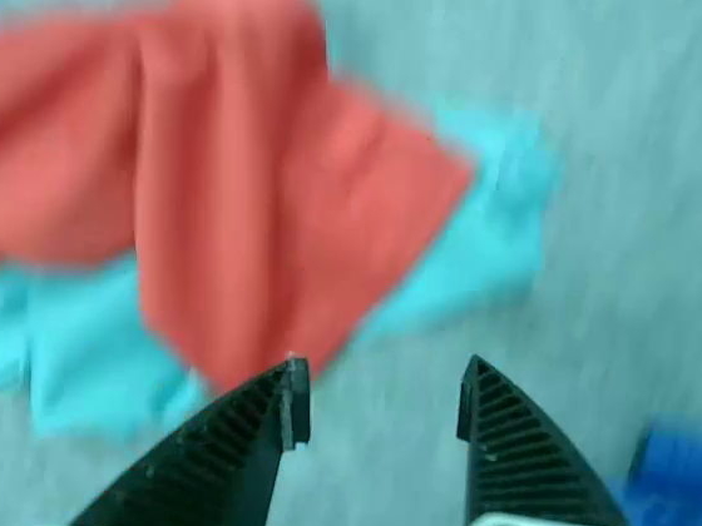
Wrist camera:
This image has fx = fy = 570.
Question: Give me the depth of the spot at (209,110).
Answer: roughly 8.3 inches

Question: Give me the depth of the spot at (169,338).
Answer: roughly 8.6 inches

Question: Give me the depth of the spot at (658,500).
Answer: roughly 10.2 inches

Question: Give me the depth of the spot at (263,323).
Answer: roughly 8.9 inches

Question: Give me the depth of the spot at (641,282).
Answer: roughly 10.4 inches

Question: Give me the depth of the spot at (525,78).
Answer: roughly 9.9 inches

